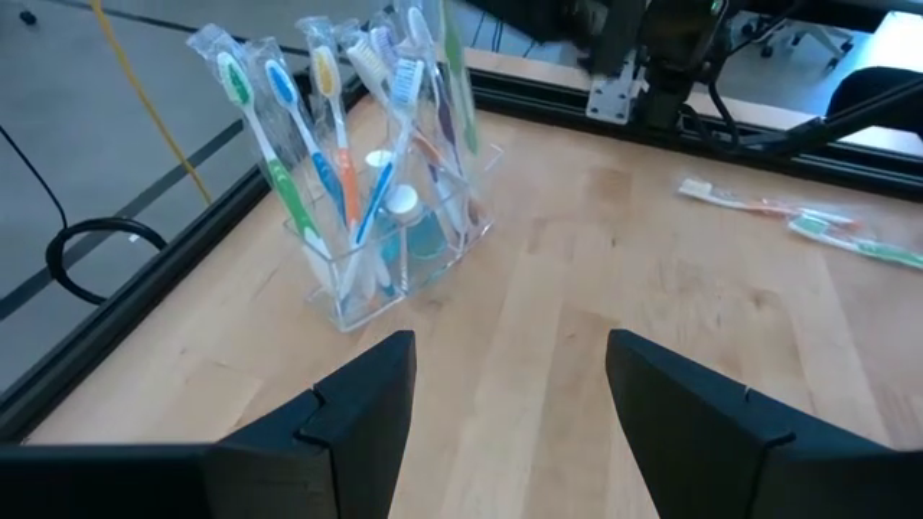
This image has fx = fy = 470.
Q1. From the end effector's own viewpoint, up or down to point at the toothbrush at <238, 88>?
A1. Up

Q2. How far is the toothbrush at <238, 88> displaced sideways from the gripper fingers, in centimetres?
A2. 14.7 cm to the left

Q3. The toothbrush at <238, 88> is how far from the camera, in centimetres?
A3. Roughly 27.8 cm

